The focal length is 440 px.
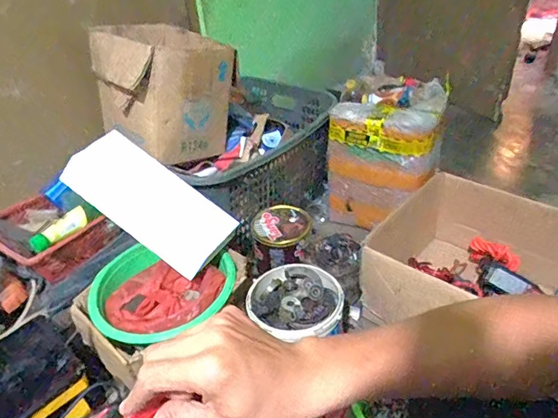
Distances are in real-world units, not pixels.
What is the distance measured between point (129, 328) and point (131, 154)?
360 millimetres

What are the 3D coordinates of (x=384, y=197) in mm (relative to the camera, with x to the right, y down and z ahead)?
(278, -31, 1169)

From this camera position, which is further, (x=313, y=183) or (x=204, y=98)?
(x=313, y=183)

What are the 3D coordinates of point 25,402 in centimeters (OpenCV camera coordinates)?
(-40.0, 30.5, 69.8)

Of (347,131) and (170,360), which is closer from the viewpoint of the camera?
(170,360)

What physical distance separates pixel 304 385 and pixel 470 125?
5.326 feet

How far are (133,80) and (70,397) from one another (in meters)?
0.595

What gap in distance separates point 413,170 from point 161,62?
0.634 m

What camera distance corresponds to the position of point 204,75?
920 mm

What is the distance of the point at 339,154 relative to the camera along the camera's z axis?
1.144m

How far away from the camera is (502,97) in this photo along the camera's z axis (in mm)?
1675

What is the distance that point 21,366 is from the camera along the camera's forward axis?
0.688 meters

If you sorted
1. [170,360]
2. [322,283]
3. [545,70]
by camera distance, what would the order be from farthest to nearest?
[545,70], [322,283], [170,360]

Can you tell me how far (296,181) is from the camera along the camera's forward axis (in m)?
1.240

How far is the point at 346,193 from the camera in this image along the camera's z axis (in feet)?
3.950

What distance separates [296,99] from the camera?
1.287m

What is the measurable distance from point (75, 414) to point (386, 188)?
33.27 inches

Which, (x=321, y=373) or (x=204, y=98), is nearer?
(x=321, y=373)

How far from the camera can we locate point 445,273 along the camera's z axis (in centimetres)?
99.7

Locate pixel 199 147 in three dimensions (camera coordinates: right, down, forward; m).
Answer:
(-0.184, -0.143, 1.022)

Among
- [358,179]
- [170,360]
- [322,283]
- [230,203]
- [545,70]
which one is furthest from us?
[545,70]

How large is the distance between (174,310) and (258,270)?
1.014ft

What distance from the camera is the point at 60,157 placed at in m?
1.068
